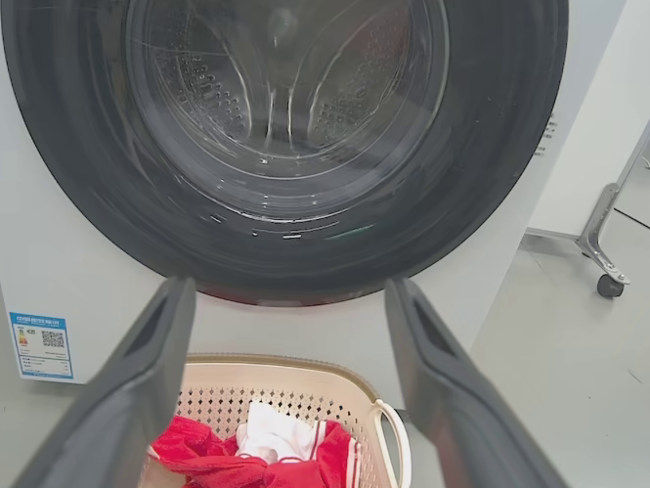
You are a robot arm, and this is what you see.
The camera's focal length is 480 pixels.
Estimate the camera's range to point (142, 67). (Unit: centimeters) 44.4 cm
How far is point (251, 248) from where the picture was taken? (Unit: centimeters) 50.8 cm
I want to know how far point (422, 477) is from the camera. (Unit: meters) 0.652 m
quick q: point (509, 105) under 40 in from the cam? yep
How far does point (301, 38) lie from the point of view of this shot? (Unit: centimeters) 46.4 cm
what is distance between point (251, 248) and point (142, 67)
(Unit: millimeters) 207 mm
